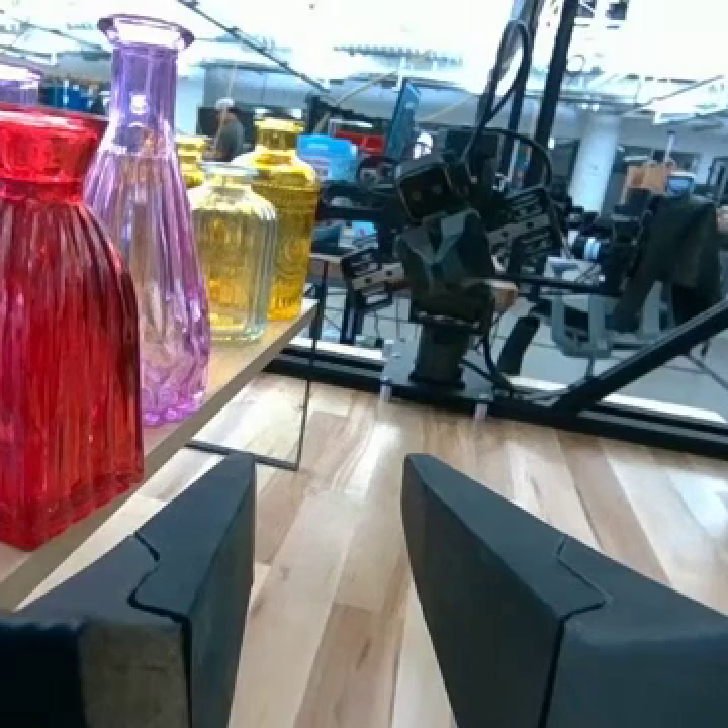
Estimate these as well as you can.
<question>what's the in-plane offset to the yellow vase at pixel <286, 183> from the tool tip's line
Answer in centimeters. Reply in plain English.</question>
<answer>To point right at the yellow vase at pixel <286, 183>, I need to shift 0.7 centimetres left and 2.6 centimetres up.</answer>
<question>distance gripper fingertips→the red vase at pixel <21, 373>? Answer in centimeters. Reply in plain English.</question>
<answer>From the end effector fingertips to the red vase at pixel <21, 373> it is 9.8 centimetres.</answer>
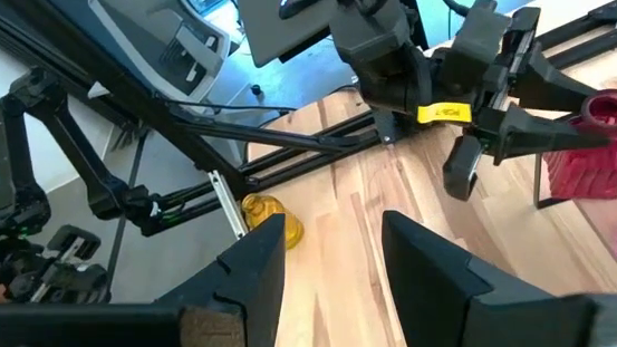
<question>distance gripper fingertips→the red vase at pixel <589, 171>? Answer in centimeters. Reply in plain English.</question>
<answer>From the end effector fingertips to the red vase at pixel <589, 171> it is 32.1 centimetres.</answer>
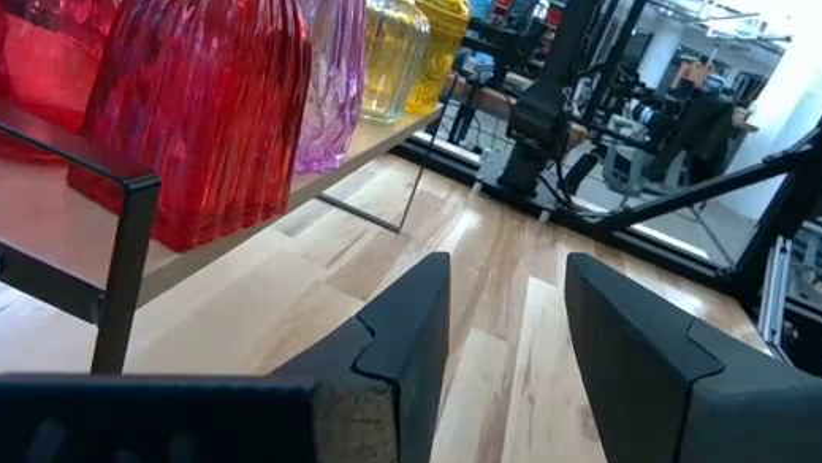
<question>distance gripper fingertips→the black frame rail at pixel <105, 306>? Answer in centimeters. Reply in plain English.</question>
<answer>From the end effector fingertips to the black frame rail at pixel <105, 306> it is 10.9 centimetres.</answer>
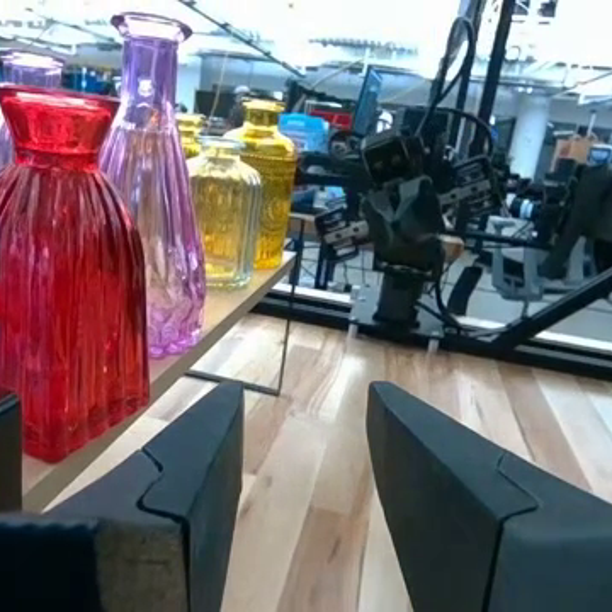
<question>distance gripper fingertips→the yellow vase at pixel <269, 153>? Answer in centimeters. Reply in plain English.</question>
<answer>From the end effector fingertips to the yellow vase at pixel <269, 153> it is 32.4 centimetres.</answer>
